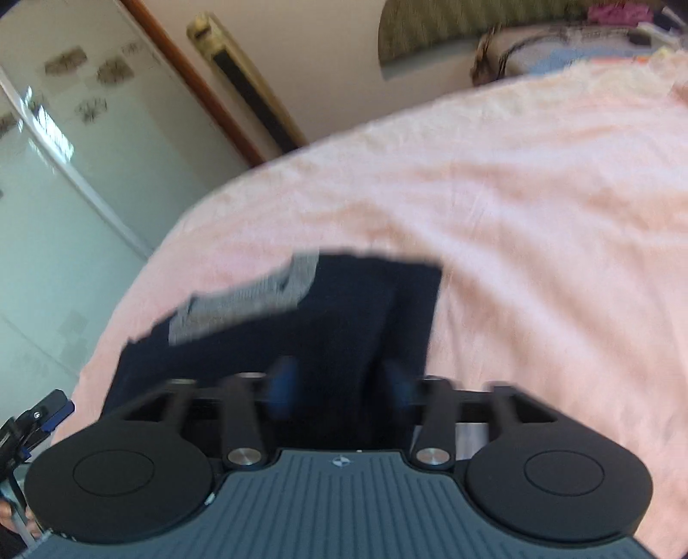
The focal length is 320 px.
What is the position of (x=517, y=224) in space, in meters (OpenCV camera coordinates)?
(0.123, -0.045, 0.198)

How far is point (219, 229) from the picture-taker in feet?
1.659

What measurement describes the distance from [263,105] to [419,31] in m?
0.646

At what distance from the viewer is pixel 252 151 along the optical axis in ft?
4.690

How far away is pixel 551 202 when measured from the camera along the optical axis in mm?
191

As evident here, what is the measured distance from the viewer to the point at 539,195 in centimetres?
20.2

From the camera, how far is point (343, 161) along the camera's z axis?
0.423m

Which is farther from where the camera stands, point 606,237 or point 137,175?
point 137,175

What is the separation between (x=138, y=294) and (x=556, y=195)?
2.160 ft

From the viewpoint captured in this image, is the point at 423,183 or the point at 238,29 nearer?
the point at 423,183

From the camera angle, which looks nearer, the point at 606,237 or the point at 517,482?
the point at 517,482

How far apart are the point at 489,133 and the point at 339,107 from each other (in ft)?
3.518

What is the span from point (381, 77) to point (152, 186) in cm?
96.2

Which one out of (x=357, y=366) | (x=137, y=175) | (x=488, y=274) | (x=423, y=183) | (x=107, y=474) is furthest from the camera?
(x=137, y=175)

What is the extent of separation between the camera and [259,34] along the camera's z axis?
0.953 metres

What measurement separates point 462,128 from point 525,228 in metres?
0.202

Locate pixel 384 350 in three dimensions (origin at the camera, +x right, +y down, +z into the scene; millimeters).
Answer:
(22, 31, 160)

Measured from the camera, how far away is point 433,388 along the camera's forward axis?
0.090 m

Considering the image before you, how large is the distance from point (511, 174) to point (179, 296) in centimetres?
43.1

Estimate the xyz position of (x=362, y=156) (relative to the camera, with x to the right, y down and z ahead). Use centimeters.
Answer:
(2.7, -17.7, 40.2)

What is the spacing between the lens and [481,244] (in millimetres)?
205

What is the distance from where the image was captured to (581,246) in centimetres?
15.8

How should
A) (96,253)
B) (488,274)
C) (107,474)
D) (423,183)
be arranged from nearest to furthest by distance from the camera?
(107,474)
(488,274)
(423,183)
(96,253)
